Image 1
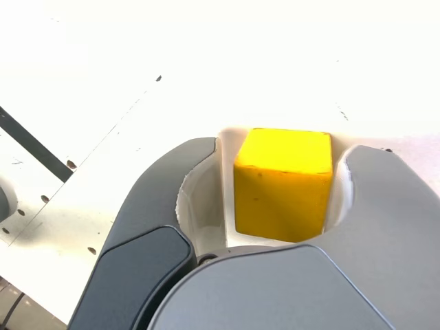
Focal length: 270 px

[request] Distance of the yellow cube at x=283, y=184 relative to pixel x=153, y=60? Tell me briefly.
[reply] Around 9.5 cm, point to point.
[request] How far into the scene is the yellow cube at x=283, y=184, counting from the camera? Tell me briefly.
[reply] It's 10.9 cm away.
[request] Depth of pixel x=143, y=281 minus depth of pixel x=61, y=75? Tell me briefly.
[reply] -10.5 cm.
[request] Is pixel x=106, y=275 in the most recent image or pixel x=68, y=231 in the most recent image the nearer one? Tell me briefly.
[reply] Pixel x=106, y=275 in the most recent image is nearer.
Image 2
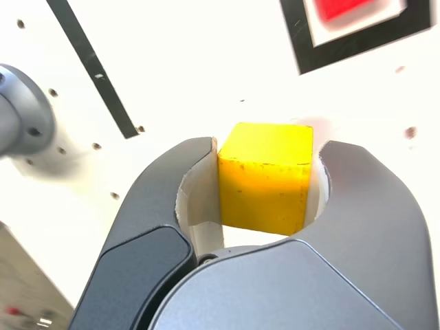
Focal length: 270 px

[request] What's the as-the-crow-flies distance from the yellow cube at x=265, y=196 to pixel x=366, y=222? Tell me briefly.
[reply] I'd say 4.7 cm.
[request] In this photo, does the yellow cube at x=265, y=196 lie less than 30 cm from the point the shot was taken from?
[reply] yes
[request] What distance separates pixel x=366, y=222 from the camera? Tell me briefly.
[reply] 6.5 cm.
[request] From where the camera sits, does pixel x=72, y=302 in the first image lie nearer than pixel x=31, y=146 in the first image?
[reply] no
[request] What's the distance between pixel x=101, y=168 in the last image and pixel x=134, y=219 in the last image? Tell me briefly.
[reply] Somewhere around 26.8 cm.
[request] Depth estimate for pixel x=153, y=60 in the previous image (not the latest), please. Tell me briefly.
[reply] 14.3 cm or so.
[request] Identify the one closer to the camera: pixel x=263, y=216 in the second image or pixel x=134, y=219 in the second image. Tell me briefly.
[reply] Pixel x=134, y=219 in the second image, I think.
